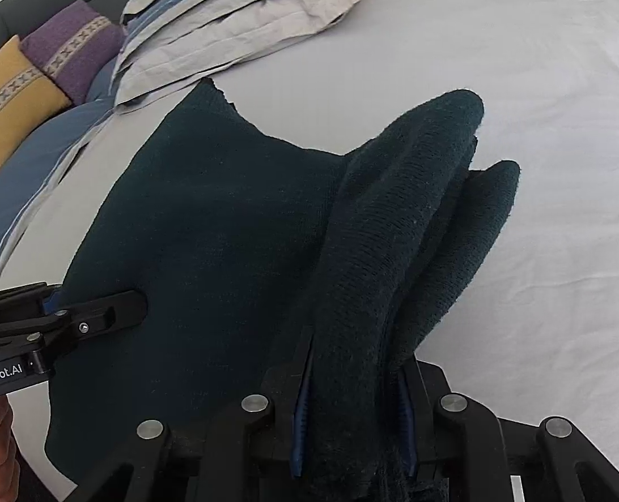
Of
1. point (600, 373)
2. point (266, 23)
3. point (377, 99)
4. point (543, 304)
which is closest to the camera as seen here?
point (600, 373)

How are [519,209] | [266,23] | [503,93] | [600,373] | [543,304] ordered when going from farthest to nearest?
1. [266,23]
2. [503,93]
3. [519,209]
4. [543,304]
5. [600,373]

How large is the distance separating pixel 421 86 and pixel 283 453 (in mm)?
463

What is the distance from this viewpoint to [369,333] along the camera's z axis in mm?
93

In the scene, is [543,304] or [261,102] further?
[261,102]

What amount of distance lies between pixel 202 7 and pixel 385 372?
2.885 feet

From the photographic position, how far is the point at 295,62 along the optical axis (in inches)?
23.27

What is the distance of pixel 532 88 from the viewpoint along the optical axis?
0.35 metres

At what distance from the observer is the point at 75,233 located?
52.4 centimetres

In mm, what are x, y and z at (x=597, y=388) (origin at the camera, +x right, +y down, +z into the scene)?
(184, 92, 162)

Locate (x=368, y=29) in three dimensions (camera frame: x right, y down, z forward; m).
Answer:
(0.104, -0.441, 0.600)

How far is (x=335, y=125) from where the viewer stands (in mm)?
420

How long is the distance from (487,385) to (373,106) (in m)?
0.35

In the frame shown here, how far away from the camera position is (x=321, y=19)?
0.60 m

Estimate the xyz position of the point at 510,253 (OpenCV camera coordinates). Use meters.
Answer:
(0.155, 0.002, 0.245)

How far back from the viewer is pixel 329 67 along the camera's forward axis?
53.4 centimetres

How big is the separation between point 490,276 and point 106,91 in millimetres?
1206

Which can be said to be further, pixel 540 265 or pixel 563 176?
pixel 563 176

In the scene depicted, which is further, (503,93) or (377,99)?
(377,99)

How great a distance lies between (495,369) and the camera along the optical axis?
202mm

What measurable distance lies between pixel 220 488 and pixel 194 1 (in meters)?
0.90

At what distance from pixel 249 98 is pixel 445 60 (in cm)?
32.1

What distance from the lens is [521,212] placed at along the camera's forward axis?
26.1 centimetres
